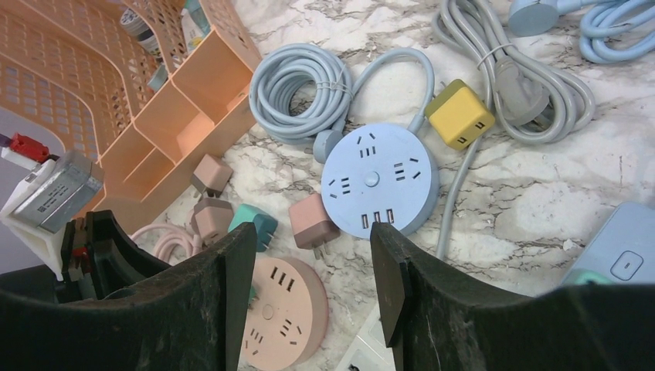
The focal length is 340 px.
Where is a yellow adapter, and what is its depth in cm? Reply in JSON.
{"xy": [460, 117], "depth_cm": 26.9}
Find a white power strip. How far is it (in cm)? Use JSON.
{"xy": [369, 355], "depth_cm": 27.1}
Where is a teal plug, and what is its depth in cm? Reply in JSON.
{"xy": [251, 212], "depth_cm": 37.2}
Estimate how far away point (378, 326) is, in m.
0.27
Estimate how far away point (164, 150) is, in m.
0.44
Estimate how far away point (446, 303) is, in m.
0.06
